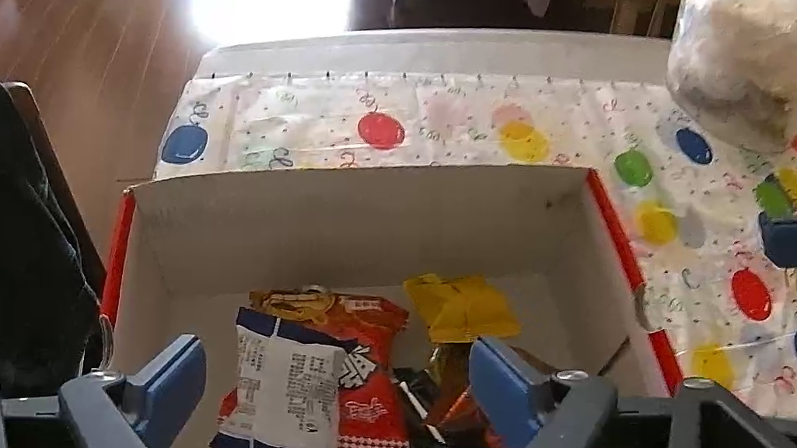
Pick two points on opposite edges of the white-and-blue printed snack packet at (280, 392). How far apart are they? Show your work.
True span ≈ 5.2 cm
Edge pixels: (237, 384), (337, 404)
Span in the image = sqrt((337 - 237)^2 + (404 - 384)^2) = 102 px
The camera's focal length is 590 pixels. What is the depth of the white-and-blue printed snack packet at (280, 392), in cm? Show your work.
Distance = focal length * true span / span in the image = 590 * 5.2 / 102 = 30.1 cm
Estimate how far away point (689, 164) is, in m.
0.487
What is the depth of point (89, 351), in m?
0.640
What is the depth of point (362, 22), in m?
2.071
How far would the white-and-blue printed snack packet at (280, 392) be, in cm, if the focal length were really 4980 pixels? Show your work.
Distance = focal length * true span / span in the image = 4980 * 5.2 / 102 = 253.9 cm
